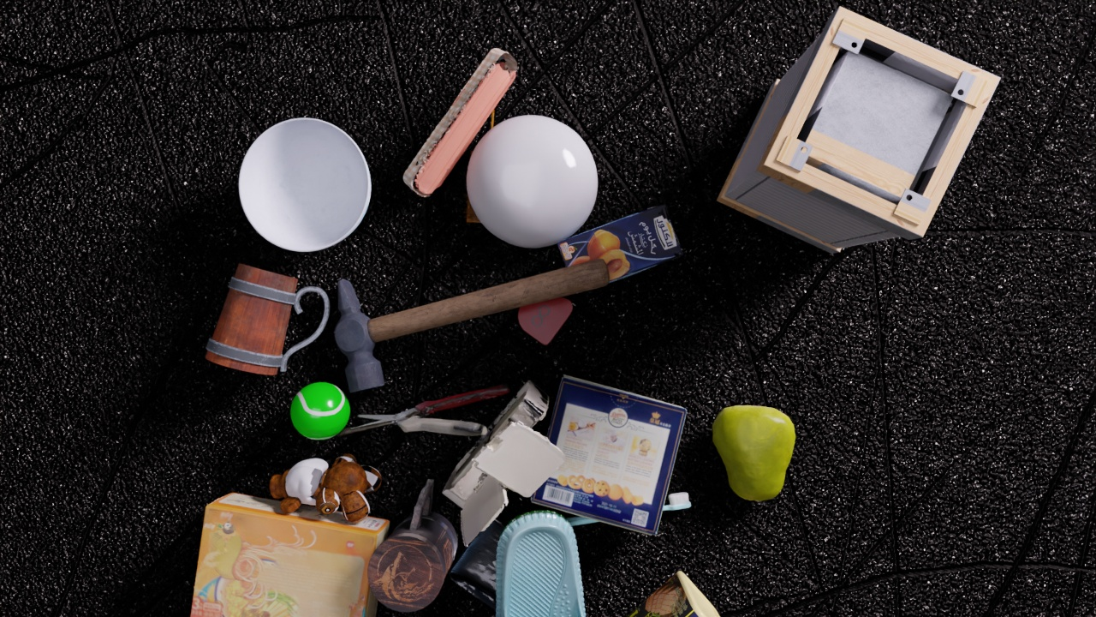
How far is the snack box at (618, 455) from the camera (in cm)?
87.8
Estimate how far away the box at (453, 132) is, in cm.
87.9
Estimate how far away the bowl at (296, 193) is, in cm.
88.3
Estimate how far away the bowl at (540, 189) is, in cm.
87.1
